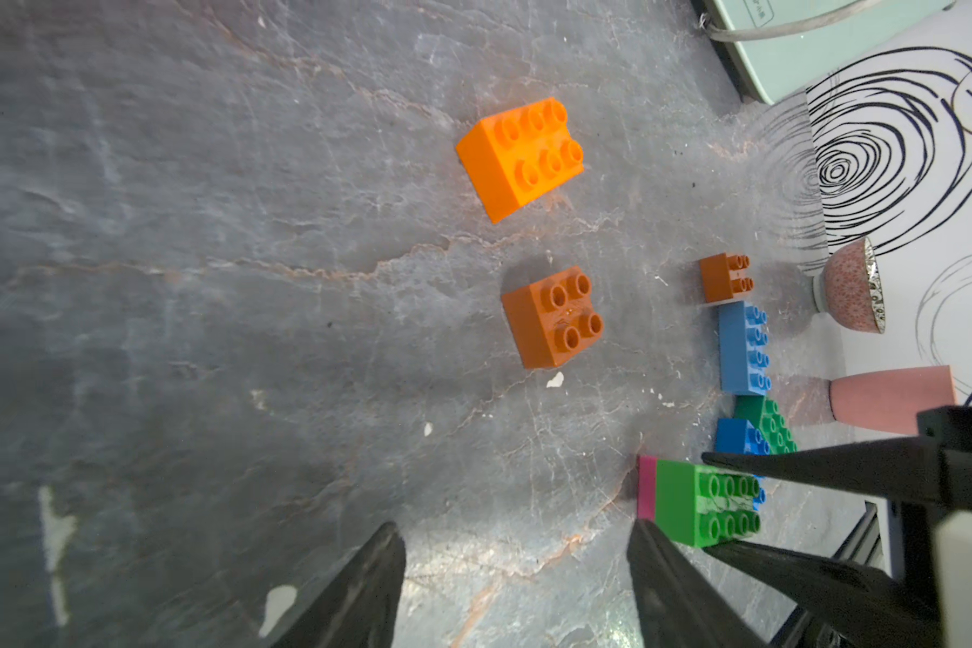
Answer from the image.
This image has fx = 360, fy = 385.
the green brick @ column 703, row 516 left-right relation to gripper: right
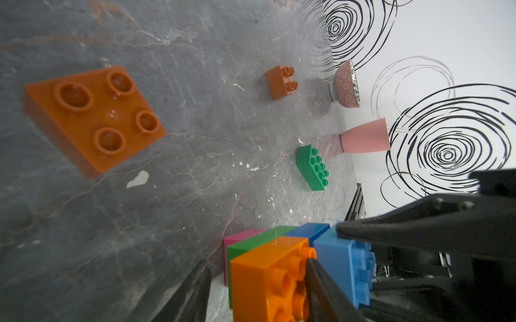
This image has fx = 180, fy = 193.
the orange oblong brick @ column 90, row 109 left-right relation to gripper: left
